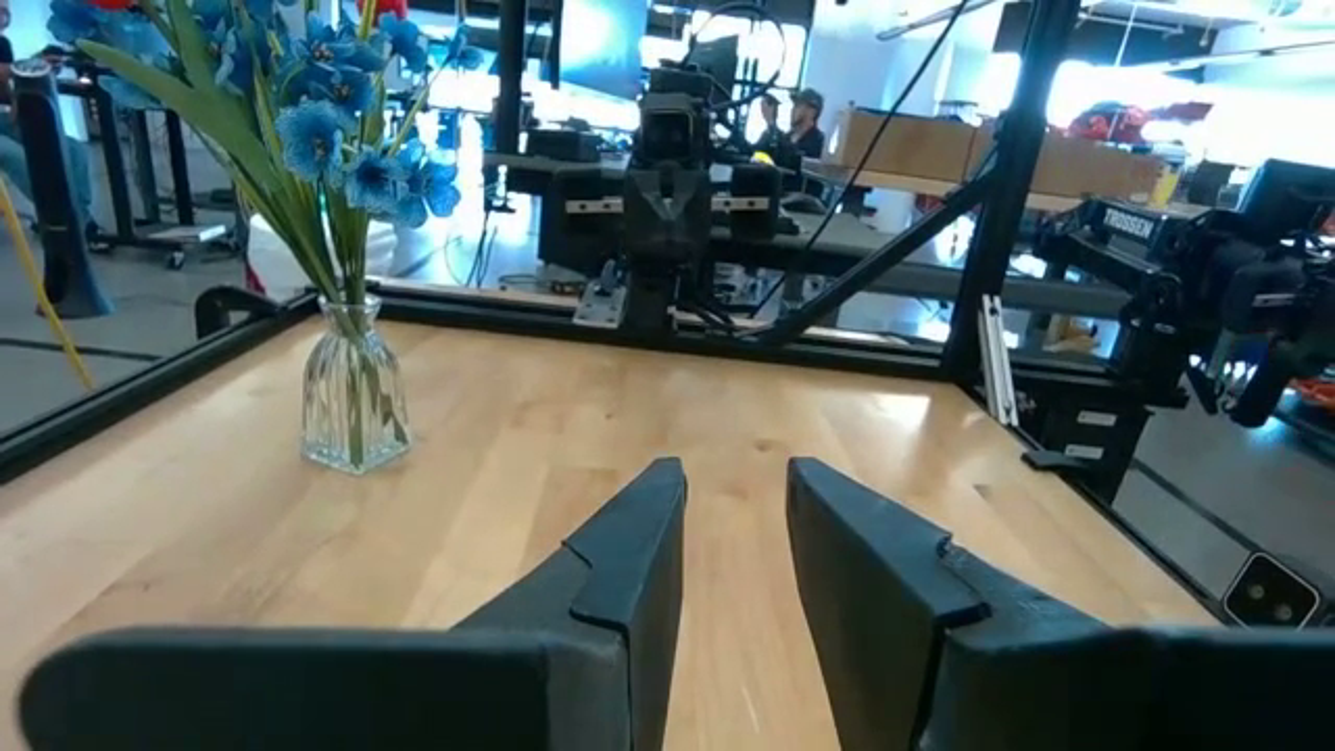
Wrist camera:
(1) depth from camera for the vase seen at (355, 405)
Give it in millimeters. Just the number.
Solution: 457
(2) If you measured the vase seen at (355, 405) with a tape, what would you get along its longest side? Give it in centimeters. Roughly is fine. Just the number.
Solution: 11
